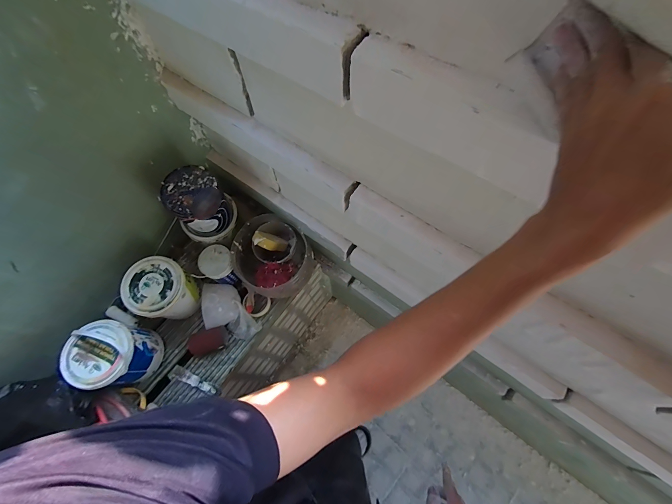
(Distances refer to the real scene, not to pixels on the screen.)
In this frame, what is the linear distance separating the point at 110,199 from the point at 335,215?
60.8 centimetres

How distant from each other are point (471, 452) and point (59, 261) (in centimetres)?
160.3

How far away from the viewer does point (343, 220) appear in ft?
2.676

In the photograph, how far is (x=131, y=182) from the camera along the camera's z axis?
2.687ft

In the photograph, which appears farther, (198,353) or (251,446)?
(198,353)

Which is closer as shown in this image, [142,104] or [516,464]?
[142,104]

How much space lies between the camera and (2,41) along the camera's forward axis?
0.475 m

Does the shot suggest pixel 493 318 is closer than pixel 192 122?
Yes

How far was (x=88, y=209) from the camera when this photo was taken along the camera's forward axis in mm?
770

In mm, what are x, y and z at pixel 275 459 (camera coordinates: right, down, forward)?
(-46, 155, 221)

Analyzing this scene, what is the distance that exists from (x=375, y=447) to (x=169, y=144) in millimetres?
1382

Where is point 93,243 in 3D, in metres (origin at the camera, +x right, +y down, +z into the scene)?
(-0.679, -0.023, 0.829)

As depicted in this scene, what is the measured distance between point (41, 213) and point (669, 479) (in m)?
1.563

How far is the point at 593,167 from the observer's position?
0.192 metres

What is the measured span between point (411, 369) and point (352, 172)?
0.416 metres

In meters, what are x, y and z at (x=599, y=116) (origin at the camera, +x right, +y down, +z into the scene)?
(0.170, -0.087, 0.191)

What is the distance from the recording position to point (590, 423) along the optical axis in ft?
2.185

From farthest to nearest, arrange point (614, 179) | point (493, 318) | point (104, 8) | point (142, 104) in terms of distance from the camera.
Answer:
point (142, 104), point (104, 8), point (493, 318), point (614, 179)

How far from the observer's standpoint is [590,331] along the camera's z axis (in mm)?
444

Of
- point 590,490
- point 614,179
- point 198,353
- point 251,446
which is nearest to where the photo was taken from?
point 614,179

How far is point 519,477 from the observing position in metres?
1.209

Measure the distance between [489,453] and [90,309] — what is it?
1590 millimetres

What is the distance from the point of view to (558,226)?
8.10 inches
